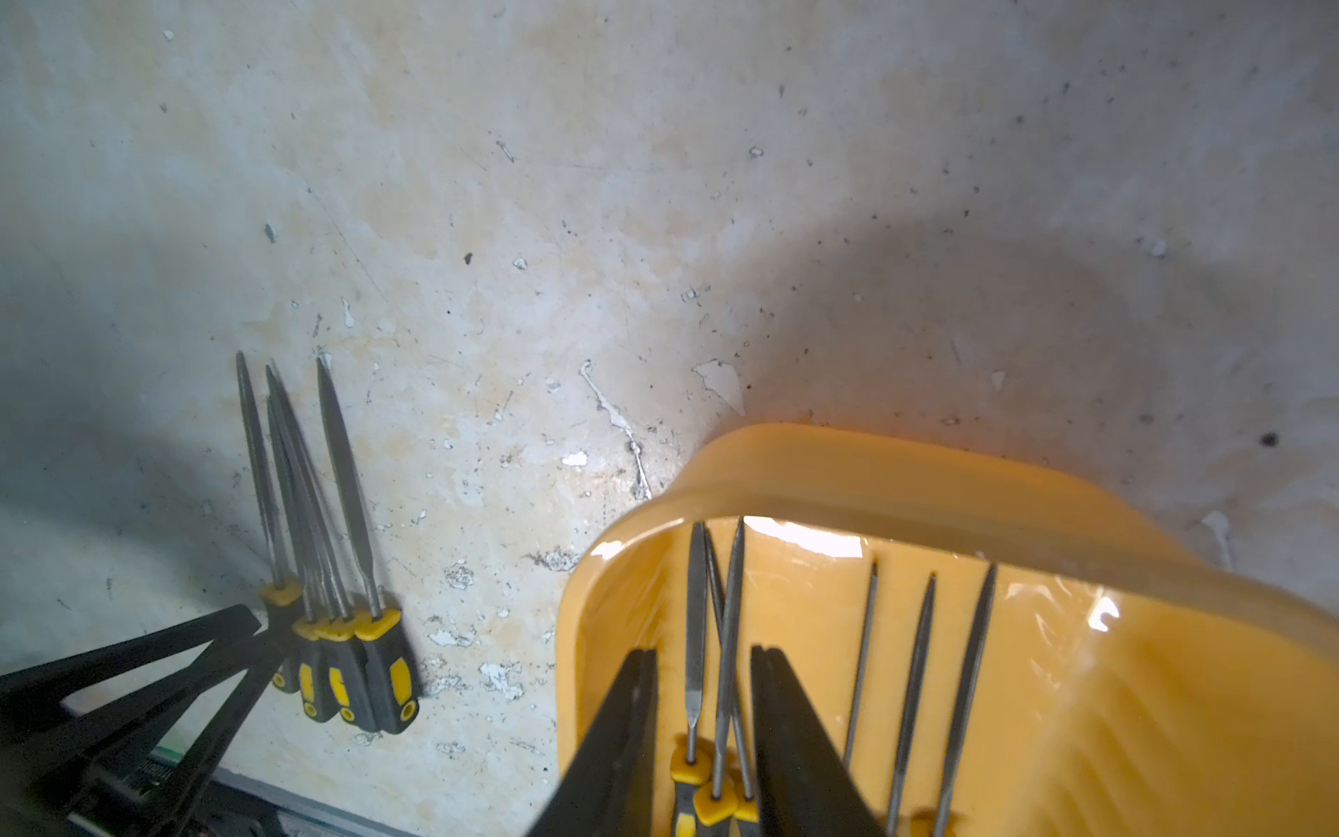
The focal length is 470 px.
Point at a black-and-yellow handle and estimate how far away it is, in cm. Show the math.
Pixel: (392, 687)
Edge pixels: (377, 618), (402, 729)
Size in the image = √((402 − 377)² + (729 − 618)²) = 114 px
True size ≈ 5.8 cm
Distance = focal length × true size / size in the image = 470 × 5.8 / 114 = 23.9 cm
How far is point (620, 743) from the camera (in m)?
0.07
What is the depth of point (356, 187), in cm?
16.1
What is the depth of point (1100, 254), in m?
0.12
